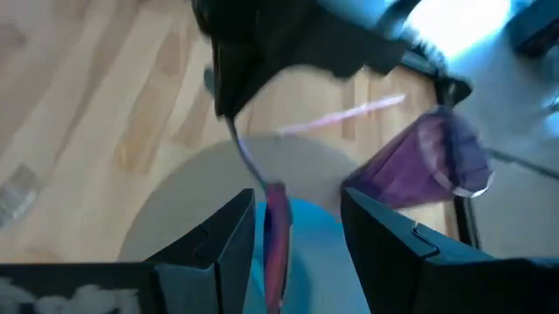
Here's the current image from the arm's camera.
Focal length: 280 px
<question>is the spot at pixel <189, 136> behind the spot at pixel <510, 127> depth-wise
True or false?</question>
<answer>False</answer>
<question>Find the distance between the spot at pixel <195, 191> and the camera. Use metres.</question>
<answer>The camera depth at the spot at pixel <195, 191> is 0.323 m.</answer>
<question>Measure how far the spot at pixel <82, 168> and the spot at pixel <333, 179> are from each other. Use metres.</question>
<answer>The spot at pixel <333, 179> lies at a distance from the spot at pixel <82, 168> of about 0.298 m.</answer>
<question>Camera-to-spot at pixel <261, 150> range, in metres?</question>
<answer>The distance between the lens and the spot at pixel <261, 150> is 0.372 m.</answer>
